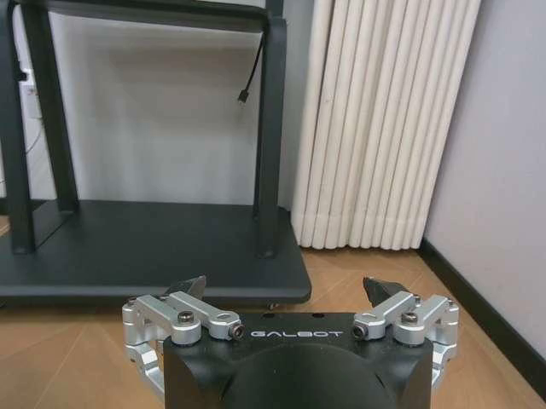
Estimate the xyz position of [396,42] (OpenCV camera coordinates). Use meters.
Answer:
(0.289, -0.374, 0.750)

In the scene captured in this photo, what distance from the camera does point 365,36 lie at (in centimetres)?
74.0

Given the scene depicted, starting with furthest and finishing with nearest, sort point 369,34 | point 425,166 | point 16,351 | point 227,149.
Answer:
point 227,149
point 425,166
point 369,34
point 16,351

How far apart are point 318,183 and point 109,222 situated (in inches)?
21.59

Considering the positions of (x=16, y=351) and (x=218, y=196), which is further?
(x=218, y=196)

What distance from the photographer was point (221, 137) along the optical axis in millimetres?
967

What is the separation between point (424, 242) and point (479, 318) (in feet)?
0.894

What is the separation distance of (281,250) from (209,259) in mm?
172

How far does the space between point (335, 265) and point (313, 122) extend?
0.387 m

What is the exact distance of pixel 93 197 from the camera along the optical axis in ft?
3.335

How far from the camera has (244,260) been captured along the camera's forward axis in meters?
0.744

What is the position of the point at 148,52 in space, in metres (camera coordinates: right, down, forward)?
(-0.316, -0.405, 0.867)

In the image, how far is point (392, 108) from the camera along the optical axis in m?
0.805

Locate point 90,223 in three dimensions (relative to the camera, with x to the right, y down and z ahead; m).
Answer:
(-0.451, 0.044, 0.840)

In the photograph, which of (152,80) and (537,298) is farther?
(152,80)

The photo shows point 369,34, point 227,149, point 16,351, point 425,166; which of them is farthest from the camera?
point 227,149

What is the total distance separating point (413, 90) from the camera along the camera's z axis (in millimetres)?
789

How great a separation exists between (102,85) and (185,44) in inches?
9.94

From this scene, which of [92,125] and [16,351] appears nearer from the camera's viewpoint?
[16,351]

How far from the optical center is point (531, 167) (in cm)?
62.4

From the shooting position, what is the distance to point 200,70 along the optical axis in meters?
0.892

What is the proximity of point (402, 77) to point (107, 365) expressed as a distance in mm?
852

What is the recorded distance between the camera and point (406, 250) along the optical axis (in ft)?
3.316
